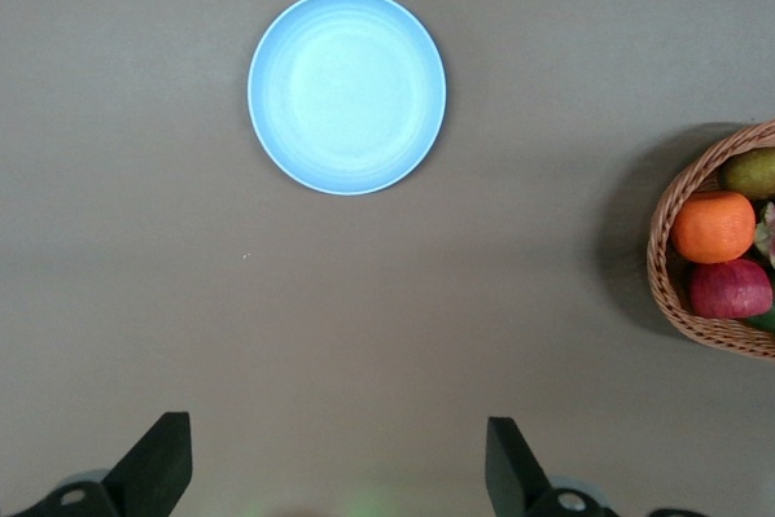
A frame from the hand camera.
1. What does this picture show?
It shows a gripper's view of a plain tabletop with an empty blue plate and a wicker basket of produce.
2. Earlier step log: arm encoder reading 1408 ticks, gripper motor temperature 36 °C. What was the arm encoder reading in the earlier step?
1408 ticks
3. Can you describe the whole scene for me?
A light blue plate sits empty at the top of a plain greyish-brown surface. On the right, partly cut off, is a woven basket holding fruit and other produce, including an orange one and a dark red one. Two dark gripper fingers reach in from the bottom edge.
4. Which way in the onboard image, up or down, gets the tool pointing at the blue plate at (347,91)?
Up.
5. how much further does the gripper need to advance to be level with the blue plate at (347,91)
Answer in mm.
377 mm.
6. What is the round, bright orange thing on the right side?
It looks like an orange.
